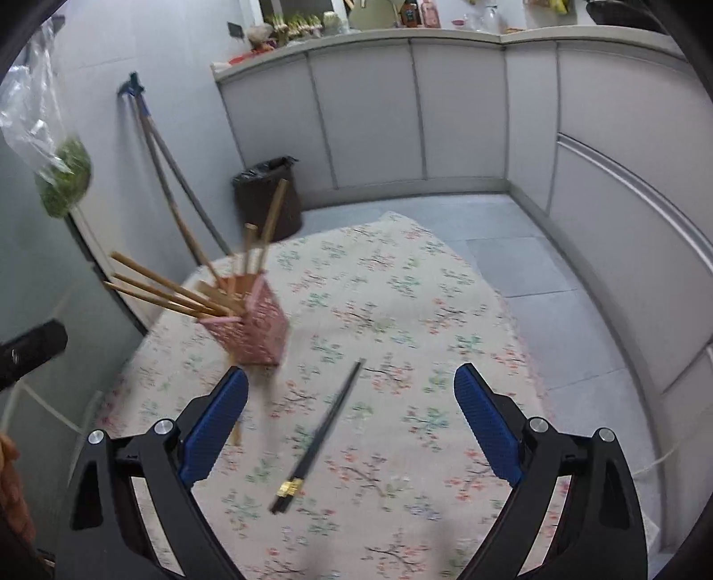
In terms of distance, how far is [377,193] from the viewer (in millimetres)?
1196

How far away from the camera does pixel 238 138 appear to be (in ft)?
3.302

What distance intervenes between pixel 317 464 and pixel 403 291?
9.74 inches

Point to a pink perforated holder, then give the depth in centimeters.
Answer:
(253, 326), 28.2 centimeters

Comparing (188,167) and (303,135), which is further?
(303,135)

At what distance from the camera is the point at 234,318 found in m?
0.268

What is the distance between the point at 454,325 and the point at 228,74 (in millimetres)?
1232

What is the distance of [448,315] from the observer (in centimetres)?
34.4

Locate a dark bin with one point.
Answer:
[267,201]

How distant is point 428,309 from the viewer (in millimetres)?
352

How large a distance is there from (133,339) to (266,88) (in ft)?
3.392

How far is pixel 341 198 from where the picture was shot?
48.05 inches

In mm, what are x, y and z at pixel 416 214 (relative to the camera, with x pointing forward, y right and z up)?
(1077, 268, 330)

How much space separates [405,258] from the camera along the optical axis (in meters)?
0.437

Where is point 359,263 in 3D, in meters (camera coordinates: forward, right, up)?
(0.449, 0.013, 0.052)

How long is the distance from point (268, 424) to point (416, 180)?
1149mm

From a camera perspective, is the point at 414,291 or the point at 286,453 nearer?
the point at 286,453

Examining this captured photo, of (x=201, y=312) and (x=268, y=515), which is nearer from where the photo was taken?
(x=268, y=515)

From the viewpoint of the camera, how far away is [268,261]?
1.605ft
